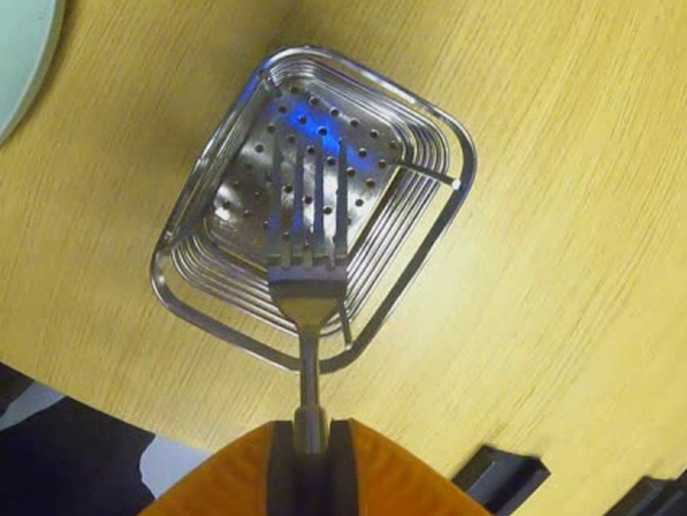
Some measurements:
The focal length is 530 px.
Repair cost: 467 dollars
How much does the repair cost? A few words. 467 dollars
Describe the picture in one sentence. A gripper with orange sides holds a metal fork over a wire basket with a perforated base on a light wooden surface.
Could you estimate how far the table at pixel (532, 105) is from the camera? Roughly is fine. 24 centimetres
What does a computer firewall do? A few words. Filters network traffic
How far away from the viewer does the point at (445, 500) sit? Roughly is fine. 10 centimetres
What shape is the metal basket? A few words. Rectangular with rounded corners
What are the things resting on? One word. Table
